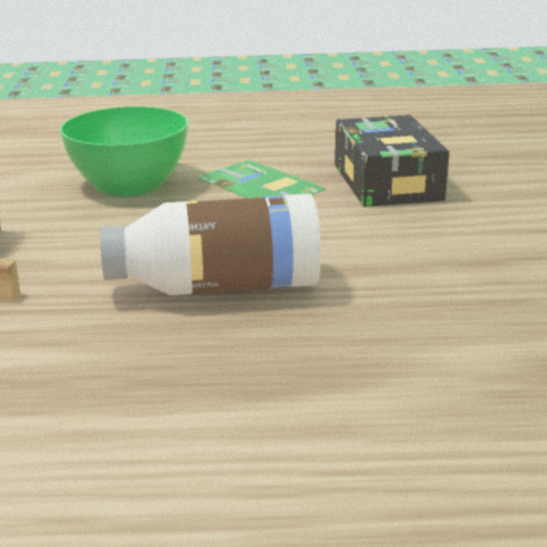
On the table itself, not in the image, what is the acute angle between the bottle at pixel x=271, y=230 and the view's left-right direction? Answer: about 8°
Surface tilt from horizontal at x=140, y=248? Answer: about 65°
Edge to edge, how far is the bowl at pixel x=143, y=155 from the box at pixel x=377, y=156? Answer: about 11 cm
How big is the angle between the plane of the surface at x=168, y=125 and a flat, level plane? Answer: about 77°
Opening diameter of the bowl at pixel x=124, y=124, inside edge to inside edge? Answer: about 9 cm
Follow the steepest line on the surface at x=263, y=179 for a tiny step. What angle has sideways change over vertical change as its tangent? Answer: about 90°
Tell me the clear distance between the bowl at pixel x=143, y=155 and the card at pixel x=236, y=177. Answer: about 2 cm
